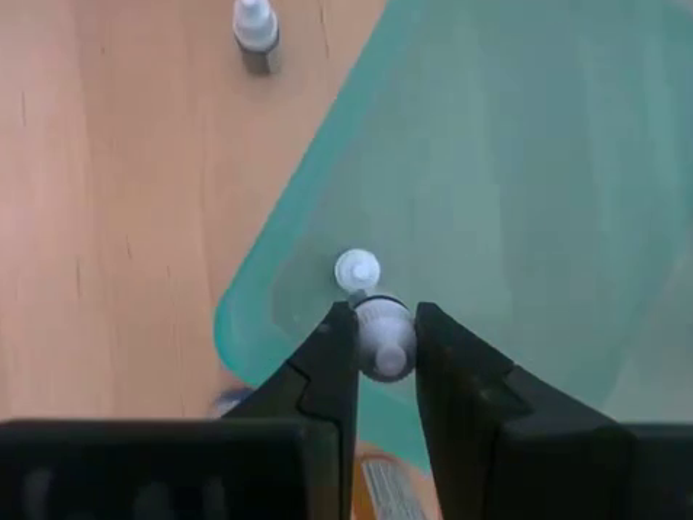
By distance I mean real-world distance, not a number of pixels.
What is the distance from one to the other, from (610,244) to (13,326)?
0.284 metres

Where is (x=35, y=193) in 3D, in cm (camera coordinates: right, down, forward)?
(-14.2, -3.0, 21.3)

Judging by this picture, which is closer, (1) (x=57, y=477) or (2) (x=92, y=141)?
(1) (x=57, y=477)

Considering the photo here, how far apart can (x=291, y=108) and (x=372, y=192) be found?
0.183 feet

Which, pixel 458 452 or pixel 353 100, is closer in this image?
pixel 458 452

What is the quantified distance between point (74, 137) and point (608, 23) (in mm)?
268

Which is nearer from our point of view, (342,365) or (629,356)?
(342,365)

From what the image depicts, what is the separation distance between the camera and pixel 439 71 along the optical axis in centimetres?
23.4

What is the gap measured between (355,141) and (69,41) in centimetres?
14.2

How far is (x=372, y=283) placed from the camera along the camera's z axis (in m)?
0.219

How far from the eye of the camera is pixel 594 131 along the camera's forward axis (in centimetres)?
23.9

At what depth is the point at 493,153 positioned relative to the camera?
0.234 m

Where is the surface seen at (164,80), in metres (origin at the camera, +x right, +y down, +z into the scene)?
(-0.086, -0.084, 0.222)

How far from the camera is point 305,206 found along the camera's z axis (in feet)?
0.735

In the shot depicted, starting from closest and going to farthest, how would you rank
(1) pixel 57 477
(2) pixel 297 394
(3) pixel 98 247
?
(1) pixel 57 477 → (2) pixel 297 394 → (3) pixel 98 247

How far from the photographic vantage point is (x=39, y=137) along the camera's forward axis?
21.5 cm

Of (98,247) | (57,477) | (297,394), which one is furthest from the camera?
(98,247)

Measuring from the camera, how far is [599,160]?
9.40 inches

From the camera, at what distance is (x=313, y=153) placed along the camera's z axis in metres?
0.226

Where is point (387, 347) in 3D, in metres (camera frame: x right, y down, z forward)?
(0.008, 0.018, 0.097)

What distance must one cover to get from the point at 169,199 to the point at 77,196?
0.137 feet

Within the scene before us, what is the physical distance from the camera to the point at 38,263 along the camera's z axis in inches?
8.35

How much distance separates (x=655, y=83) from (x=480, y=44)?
93 millimetres
